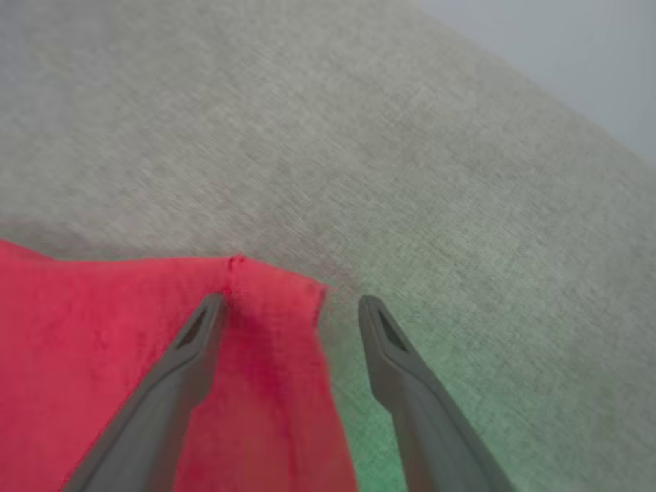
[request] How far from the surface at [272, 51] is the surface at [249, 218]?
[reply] approximately 82 millimeters
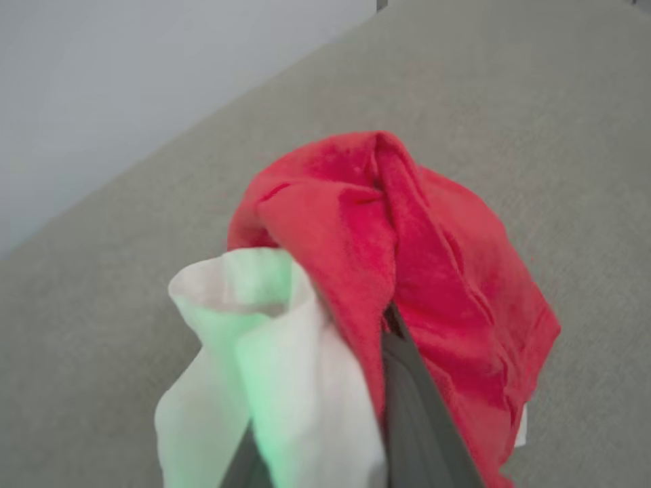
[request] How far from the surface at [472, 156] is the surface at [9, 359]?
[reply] approximately 404 millimeters
